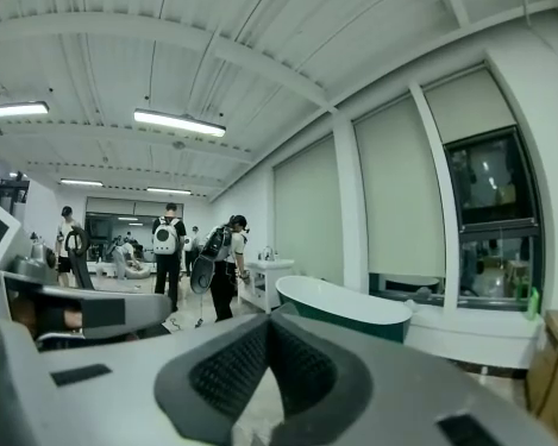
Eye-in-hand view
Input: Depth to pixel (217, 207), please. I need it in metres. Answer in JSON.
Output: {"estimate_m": 4.92}
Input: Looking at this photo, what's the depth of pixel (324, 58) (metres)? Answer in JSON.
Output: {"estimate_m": 1.43}
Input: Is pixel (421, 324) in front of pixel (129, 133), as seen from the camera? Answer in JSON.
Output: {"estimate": true}
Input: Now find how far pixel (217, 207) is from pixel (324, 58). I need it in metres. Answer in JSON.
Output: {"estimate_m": 4.32}
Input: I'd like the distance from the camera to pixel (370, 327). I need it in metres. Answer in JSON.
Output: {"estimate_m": 1.05}
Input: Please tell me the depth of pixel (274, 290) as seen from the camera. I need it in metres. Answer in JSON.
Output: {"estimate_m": 2.30}
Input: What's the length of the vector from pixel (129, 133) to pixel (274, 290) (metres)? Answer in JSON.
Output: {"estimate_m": 3.29}
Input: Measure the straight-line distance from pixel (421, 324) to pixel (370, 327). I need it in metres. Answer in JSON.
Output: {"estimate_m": 0.57}
